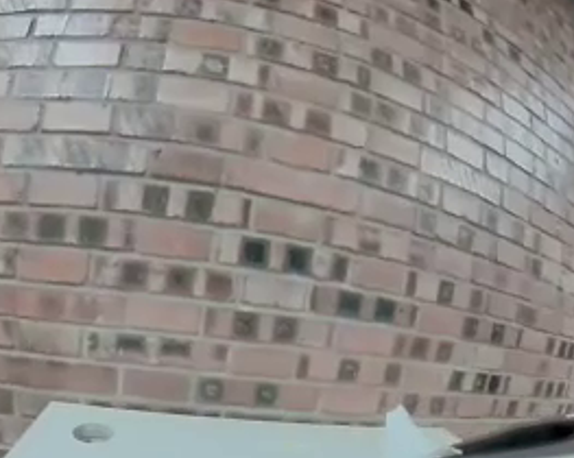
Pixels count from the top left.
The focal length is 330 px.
Query: Depth reading at the brick wall near [169, 184] in cm? Return JSON.
Result: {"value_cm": 51.0}
Query: how far is it the brick wall near [169, 184] to the spot at pixel [332, 258]
[cm] Return JSON.
Result: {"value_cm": 29.7}
Query: How far does the spot at pixel [332, 258] lie from the point of view of this shot in cm? Return JSON.
Result: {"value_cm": 58.7}
Query: Check which of the spot at pixel [369, 284] and the spot at pixel [134, 230] is farther from the camera. Return JSON.
Result: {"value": "spot at pixel [369, 284]"}
